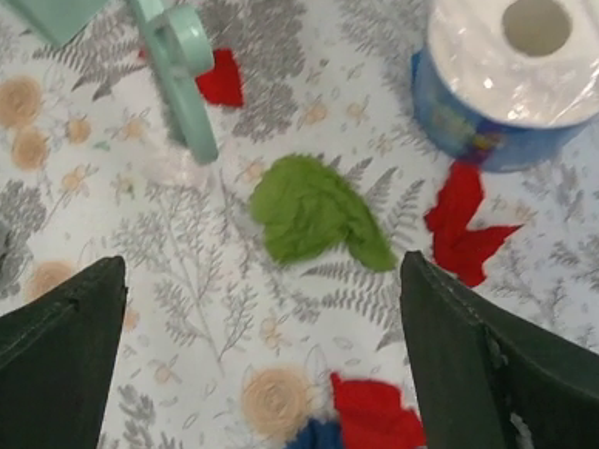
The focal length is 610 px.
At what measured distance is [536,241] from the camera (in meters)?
0.395

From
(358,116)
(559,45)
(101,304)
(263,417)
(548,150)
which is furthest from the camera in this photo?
(358,116)

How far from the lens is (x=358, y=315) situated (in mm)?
398

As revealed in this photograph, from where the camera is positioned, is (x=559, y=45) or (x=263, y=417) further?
(x=263, y=417)

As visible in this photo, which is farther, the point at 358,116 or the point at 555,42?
the point at 358,116

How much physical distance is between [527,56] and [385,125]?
0.122m

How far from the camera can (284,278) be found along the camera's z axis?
1.329ft

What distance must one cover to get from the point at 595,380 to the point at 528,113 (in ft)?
0.806

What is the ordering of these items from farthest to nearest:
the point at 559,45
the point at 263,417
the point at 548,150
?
the point at 263,417 > the point at 548,150 > the point at 559,45

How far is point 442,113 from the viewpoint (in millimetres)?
349

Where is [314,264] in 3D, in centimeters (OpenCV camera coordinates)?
(0.9, 2.6, 40.5)

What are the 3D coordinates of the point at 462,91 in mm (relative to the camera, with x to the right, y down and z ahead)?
(82, -67, 308)

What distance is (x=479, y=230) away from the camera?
1.280ft

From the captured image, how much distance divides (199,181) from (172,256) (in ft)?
0.182

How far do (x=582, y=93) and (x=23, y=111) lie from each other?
37.3 centimetres

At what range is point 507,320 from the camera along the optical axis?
0.353 ft

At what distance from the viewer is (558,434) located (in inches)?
2.87

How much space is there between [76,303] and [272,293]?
0.296 metres

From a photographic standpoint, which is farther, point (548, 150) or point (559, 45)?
point (548, 150)

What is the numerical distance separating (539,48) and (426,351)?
0.235 m

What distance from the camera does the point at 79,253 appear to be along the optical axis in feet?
1.378

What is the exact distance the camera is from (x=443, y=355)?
117mm

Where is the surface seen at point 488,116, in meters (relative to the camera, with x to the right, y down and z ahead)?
(0.095, -0.055, 0.307)
